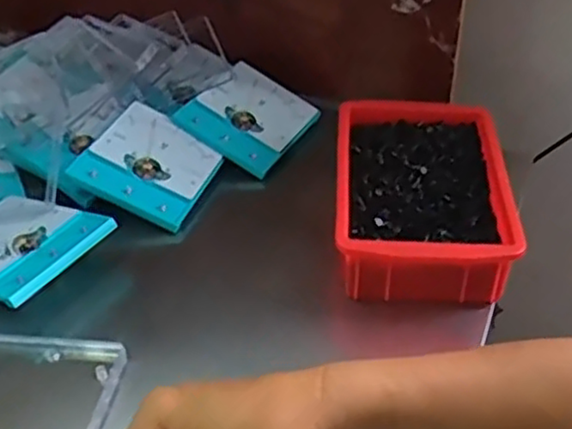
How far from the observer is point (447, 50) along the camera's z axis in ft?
2.050

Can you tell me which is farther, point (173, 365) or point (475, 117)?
point (475, 117)

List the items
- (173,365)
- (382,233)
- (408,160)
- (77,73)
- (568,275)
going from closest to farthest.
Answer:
1. (173,365)
2. (382,233)
3. (408,160)
4. (77,73)
5. (568,275)

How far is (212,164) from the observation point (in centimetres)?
62.3

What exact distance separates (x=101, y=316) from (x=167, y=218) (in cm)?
10.3

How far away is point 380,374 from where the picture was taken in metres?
0.335

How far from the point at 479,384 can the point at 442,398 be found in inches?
0.79

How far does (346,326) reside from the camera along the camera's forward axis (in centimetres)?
51.3

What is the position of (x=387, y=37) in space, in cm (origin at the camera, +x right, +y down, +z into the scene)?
(9.7, -16.6, 64.7)

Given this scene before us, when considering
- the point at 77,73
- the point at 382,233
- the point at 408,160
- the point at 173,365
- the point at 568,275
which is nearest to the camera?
the point at 173,365

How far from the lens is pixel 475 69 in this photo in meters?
0.796

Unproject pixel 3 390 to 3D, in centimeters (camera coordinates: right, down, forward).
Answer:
(-17.9, 11.4, 46.1)

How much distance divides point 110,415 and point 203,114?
29.8 cm

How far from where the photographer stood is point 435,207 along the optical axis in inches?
21.28

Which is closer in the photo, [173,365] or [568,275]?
[173,365]

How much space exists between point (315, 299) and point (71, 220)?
0.193 m

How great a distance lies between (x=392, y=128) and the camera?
60.5 centimetres

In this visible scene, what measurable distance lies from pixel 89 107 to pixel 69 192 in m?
0.085

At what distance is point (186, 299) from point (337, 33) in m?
0.303

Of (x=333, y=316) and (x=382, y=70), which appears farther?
(x=382, y=70)

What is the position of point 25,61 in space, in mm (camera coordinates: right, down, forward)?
(-237, -140, 683)

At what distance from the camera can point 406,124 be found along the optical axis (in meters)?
0.604

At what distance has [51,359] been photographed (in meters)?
0.478
